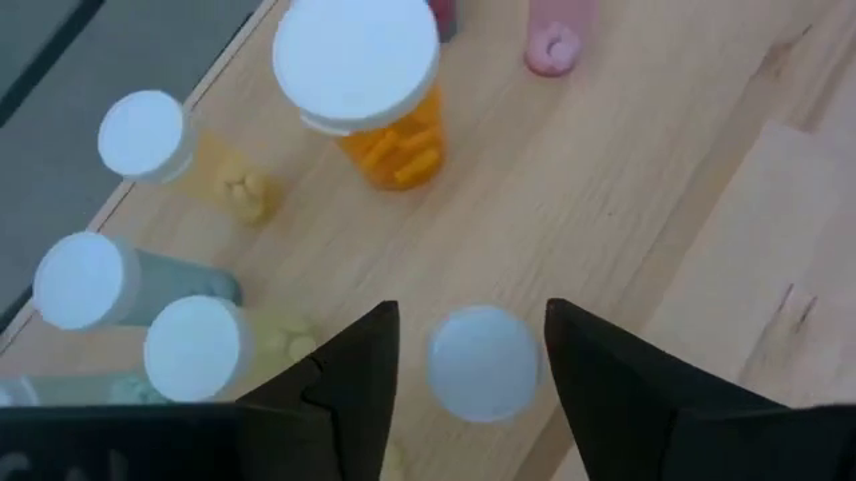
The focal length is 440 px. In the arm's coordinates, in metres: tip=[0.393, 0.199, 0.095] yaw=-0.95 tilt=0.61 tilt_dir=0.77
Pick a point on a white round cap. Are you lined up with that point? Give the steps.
White round cap: pixel (197, 348)
Going straight down, the gripper lands at: (475, 332)
Offset right in the picture: about -0.068 m
Offset up in the picture: about -0.006 m
Picture right, in the arm's axes = (cos(yaw), sin(yaw)) = (cos(-0.95), sin(-0.95)) = (0.582, -0.813)
Picture up, in the arm's axes = (-sin(yaw), cos(yaw)) = (0.813, 0.582)
Move = offset right * picture right + offset up * picture up = -0.068 * (0.582, -0.813) + (-0.006) * (0.813, 0.582) = (-0.044, 0.052) m
Goal = tip + move = (0.393, 0.199) + (-0.044, 0.052) = (0.349, 0.251) m
Distance to move = sqrt((-0.044)^2 + 0.052^2) = 0.068 m
Lined up (within 0.02 m)? 0.068 >= 0.02, so no
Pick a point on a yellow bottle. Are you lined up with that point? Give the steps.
Yellow bottle: pixel (155, 147)
Going straight down, the gripper lands at: (475, 332)
Offset right in the picture: about -0.087 m
Offset up in the picture: about 0.049 m
Picture right, in the arm's axes = (cos(yaw), sin(yaw)) = (cos(-0.95), sin(-0.95)) = (0.582, -0.813)
Picture up, in the arm's axes = (-sin(yaw), cos(yaw)) = (0.813, 0.582)
Move = offset right * picture right + offset up * picture up = -0.087 * (0.582, -0.813) + 0.049 * (0.813, 0.582) = (-0.011, 0.099) m
Goal = tip + move = (0.393, 0.199) + (-0.011, 0.099) = (0.382, 0.298) m
Distance to move = sqrt((-0.011)^2 + 0.099^2) = 0.100 m
Lined up (within 0.02 m)? 0.100 >= 0.02, so no
